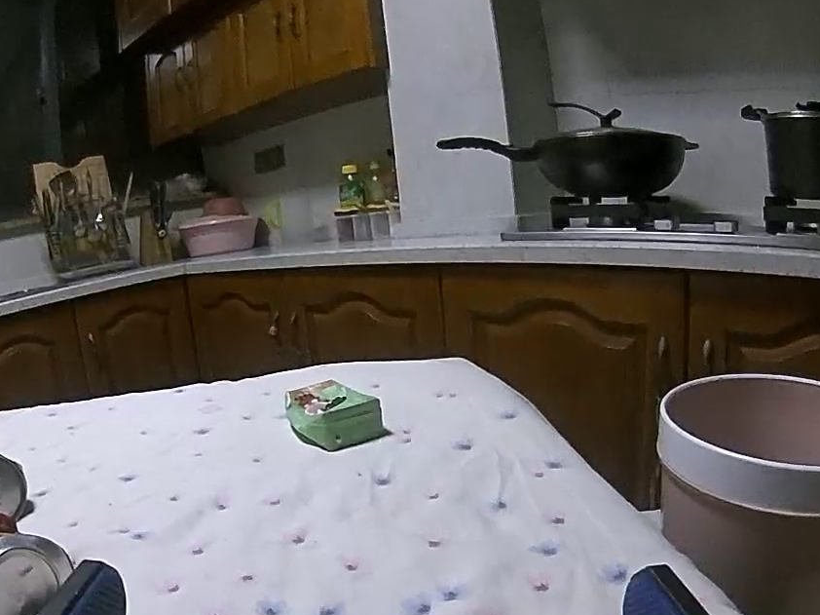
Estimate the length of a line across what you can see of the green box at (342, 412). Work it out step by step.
Real span ~ 7.7 cm
Endpoints: (290, 426), (380, 402)
Span in pixels = sqrt((380 - 290)**2 + (426 - 402)**2) = 93 px
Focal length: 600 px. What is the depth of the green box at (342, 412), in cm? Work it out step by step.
Distance from the camera = focal length * real span / span in pixels = 600 * 7.7 / 93 = 49.7 cm
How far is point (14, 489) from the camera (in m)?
0.384
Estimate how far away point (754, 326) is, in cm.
73.7
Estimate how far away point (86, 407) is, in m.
0.656
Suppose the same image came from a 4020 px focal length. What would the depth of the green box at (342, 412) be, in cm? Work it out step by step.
Distance from the camera = focal length * real span / span in pixels = 4020 * 7.7 / 93 = 332.8 cm
